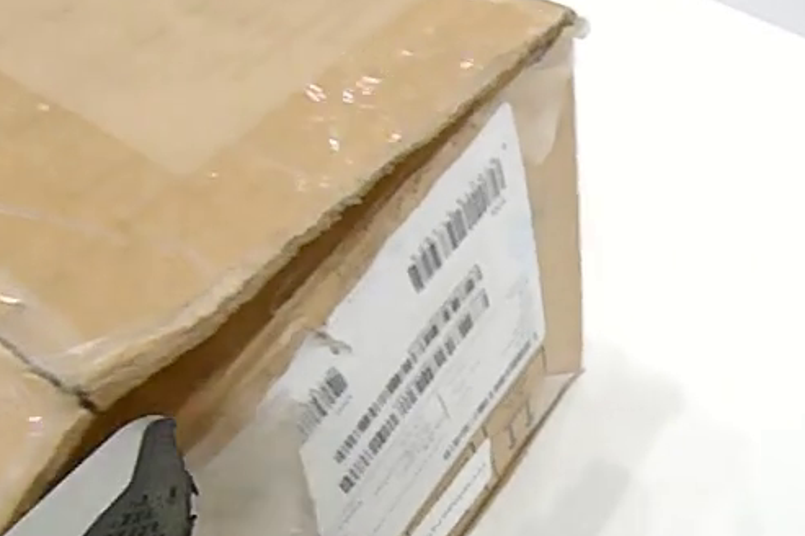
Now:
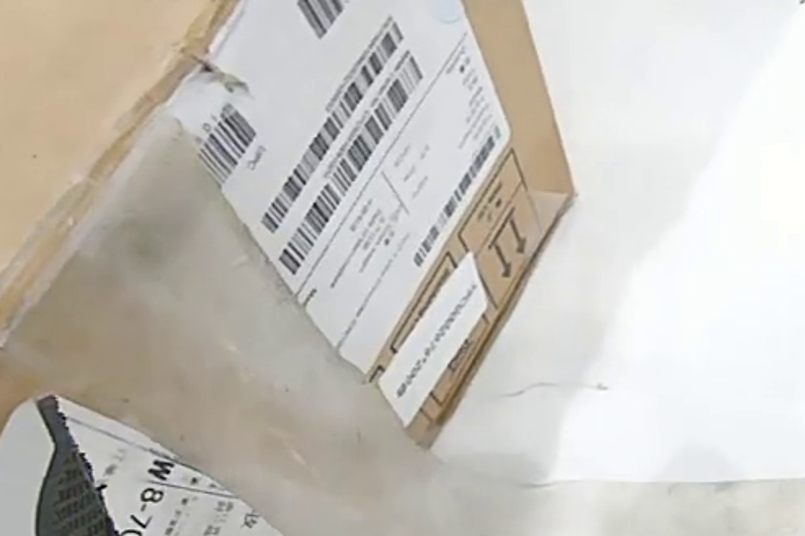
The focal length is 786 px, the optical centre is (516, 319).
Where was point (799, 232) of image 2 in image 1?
[789, 447]
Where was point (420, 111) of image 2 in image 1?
[480, 334]
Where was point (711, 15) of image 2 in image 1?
[731, 210]
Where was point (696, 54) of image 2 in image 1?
[713, 247]
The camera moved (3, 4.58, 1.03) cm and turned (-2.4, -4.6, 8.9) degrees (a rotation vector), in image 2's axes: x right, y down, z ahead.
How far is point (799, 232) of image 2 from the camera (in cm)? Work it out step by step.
Match in image 1: (789, 447)
Lens distortion: small
Corrected for the turn = (789, 447) rotated by (2.4, 4.6, -8.9) degrees = (875, 367)
Shift in y = 367 − 232 = 135 px
Pixels from centre = 367 − 319 = 48 px
Depth = (focal length × move down − pixels from centre × move ahead) ÷ shift = (786 × 4.58 − 48 × 1.03) ÷ 135 = (3599.88 − 49.44) ÷ 135 = 3550.44 ÷ 135 = 26.3 cm
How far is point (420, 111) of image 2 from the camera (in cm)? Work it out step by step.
Match in image 1: (480, 334)
Lens distortion: small
Corrected for the turn = (480, 334) rotated by (2.4, 4.6, -8.9) degrees = (543, 302)
Shift in y = 302 − 111 = 191 px
Pixels from centre = 302 − 319 = -17 px
Depth = (focal length × move down − pixels from centre × move ahead) ÷ shift = (786 × 4.58 − (-17) × 1.03) ÷ 191 = (3599.88 − (-17.51)) ÷ 191 = 3617.39 ÷ 191 = 18.9 cm
